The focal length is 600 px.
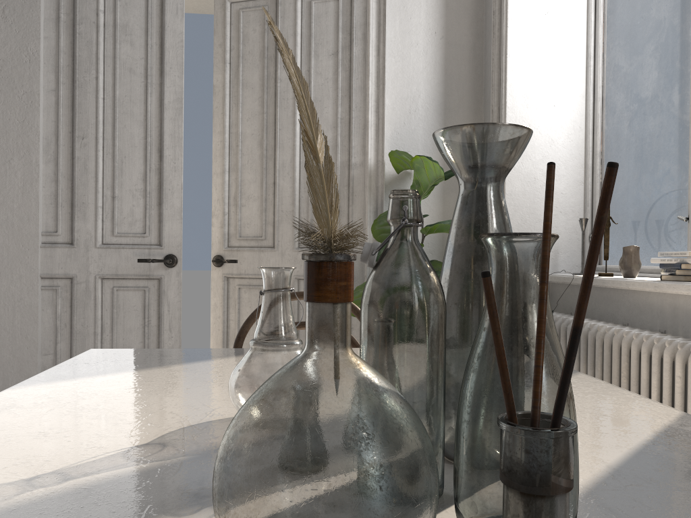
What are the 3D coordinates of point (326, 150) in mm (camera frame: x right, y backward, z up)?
(-14, -458, 87)

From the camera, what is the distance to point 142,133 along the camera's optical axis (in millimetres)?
3478

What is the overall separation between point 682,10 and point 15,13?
342 centimetres

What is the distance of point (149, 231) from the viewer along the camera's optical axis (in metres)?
3.49

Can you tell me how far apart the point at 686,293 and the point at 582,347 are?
1.90 ft

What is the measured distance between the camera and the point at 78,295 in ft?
11.2

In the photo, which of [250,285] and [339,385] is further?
[250,285]

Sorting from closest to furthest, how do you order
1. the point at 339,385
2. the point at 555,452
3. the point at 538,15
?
the point at 555,452
the point at 339,385
the point at 538,15

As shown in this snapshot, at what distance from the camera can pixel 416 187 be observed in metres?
3.23

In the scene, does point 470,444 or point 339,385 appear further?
point 470,444

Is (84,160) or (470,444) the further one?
(84,160)

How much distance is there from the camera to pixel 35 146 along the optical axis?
3.38m

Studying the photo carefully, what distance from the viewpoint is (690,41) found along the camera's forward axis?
2549 mm

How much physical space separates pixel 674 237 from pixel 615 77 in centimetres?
99

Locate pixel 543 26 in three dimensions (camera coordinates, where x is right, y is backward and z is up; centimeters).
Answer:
(109, -330, 131)

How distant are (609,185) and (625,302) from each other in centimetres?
263

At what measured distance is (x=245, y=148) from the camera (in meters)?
3.84

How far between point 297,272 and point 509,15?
1.91 metres

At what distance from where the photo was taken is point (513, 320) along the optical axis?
468 millimetres

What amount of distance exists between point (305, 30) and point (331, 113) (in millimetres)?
558

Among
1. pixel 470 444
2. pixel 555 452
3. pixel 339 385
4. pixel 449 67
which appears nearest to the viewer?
pixel 555 452

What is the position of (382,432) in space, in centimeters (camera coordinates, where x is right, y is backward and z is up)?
(2, -37, -10)

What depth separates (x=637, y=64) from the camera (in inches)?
115
